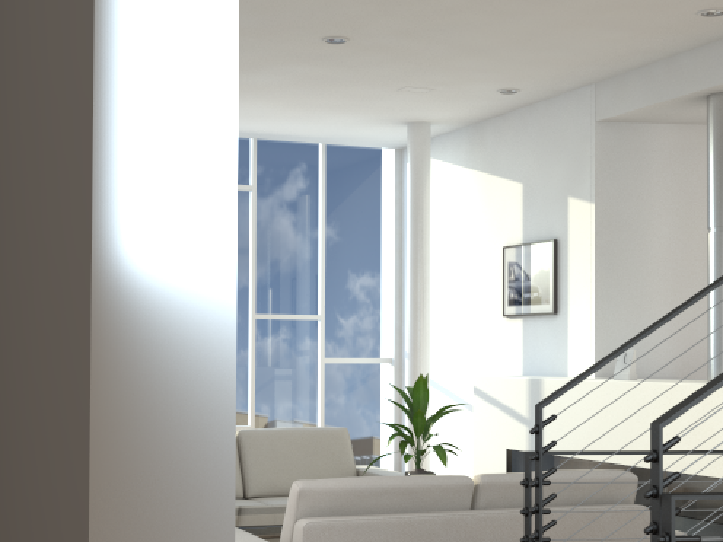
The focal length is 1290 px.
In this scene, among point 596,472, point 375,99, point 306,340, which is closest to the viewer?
point 596,472

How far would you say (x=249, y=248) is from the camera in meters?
8.67

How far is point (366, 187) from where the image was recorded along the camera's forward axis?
29.6 ft

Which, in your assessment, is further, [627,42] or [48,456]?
[627,42]

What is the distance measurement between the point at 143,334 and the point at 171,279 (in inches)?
2.2

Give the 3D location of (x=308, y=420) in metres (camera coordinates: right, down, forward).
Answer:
(-0.36, 1.02, 8.76)

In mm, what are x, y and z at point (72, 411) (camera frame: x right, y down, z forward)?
(-272, 133, 1212)

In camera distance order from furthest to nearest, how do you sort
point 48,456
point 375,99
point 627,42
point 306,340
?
point 306,340, point 375,99, point 627,42, point 48,456

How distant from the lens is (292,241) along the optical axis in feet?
28.9

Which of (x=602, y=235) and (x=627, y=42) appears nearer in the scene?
(x=627, y=42)

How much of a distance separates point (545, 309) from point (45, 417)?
19.8ft

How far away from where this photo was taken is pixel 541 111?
24.2 feet

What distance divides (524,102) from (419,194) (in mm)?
961

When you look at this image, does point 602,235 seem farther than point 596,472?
Yes

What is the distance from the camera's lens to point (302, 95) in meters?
7.24

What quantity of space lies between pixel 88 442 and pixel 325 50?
203 inches

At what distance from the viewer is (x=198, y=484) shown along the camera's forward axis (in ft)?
3.82

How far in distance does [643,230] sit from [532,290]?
0.78 metres

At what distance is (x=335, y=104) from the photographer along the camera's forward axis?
24.6ft

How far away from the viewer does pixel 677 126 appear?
22.7 feet

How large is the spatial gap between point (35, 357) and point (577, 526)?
10.5 feet

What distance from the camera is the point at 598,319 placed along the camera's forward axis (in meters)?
6.80

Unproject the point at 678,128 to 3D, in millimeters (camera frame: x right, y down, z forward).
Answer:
(1688, -755, 6921)
